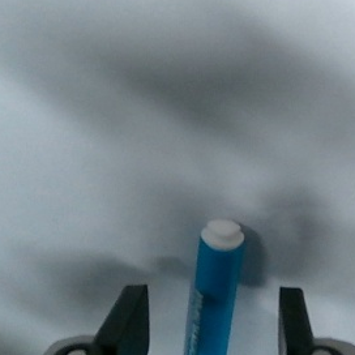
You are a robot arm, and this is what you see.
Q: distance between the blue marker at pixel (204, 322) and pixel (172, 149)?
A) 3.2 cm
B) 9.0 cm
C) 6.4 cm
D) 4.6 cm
C)
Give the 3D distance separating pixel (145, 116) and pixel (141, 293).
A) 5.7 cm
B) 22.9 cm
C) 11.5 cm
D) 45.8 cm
A)
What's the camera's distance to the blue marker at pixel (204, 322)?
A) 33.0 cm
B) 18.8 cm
B)
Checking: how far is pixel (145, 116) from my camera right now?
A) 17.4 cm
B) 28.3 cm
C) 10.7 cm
A)
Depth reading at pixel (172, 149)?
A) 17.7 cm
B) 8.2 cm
A)
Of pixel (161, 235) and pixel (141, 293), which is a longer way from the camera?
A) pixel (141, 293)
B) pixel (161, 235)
B)
